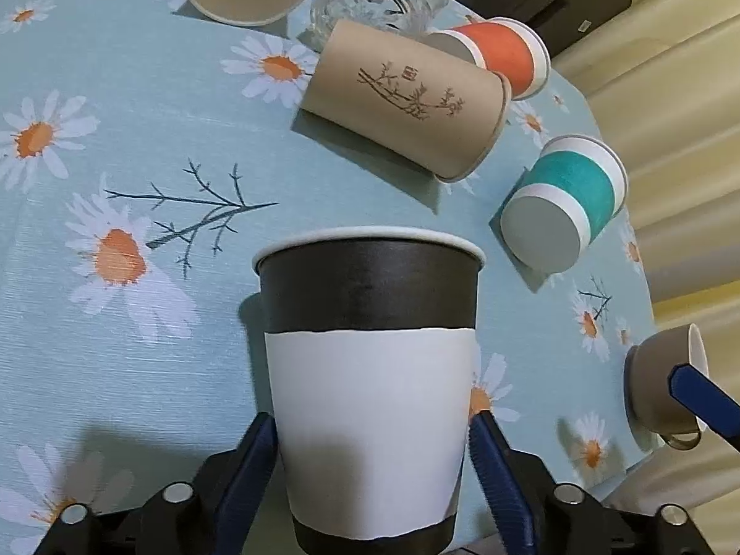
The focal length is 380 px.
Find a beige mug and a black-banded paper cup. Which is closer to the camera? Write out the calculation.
Beige mug: at (650, 363), depth ≈ 26.6 cm
Black-banded paper cup: at (368, 313), depth ≈ 9.0 cm
Compare the depths: 9.0 < 26.6
Answer: black-banded paper cup
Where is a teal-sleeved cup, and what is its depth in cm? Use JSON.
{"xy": [575, 190], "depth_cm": 19.3}
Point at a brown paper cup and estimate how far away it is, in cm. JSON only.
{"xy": [392, 89], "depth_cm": 14.3}
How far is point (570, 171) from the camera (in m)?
0.200
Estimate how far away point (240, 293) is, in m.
0.139
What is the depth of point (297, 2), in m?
0.154
